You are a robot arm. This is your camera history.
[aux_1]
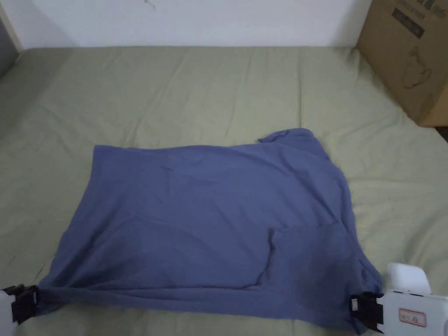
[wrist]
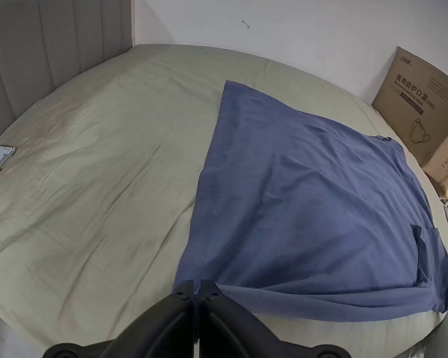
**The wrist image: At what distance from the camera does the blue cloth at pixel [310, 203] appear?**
approx. 22.6 cm

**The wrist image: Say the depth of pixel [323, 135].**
approx. 35.2 cm

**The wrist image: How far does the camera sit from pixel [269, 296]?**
approx. 13.1 cm

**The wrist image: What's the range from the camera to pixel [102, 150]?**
approx. 23.0 cm

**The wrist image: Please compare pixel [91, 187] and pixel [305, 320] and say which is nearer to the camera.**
pixel [305, 320]

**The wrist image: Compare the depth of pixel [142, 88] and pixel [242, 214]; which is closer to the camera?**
pixel [242, 214]

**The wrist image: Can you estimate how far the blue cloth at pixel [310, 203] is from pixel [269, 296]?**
approx. 13.4 cm

